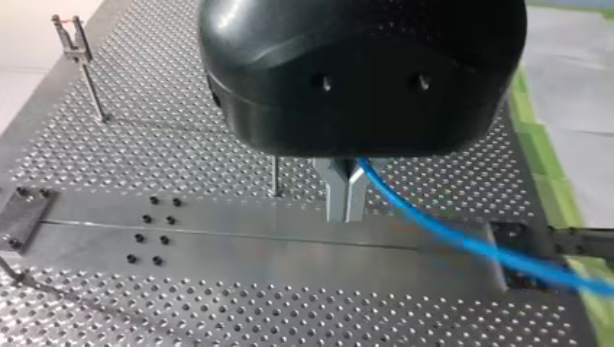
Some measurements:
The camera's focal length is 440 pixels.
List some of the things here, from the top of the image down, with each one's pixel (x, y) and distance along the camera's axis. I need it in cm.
metal post with clamp: [78, 51]; 58.6 cm
thin metal post: [93, 93]; 64.8 cm
long flat metal plate: [165, 135]; 66.9 cm
thin metal post: [275, 191]; 60.3 cm
green tape: [555, 191]; 64.1 cm
dark metal bracket: [25, 207]; 56.3 cm
long flat metal plate: [96, 286]; 50.3 cm

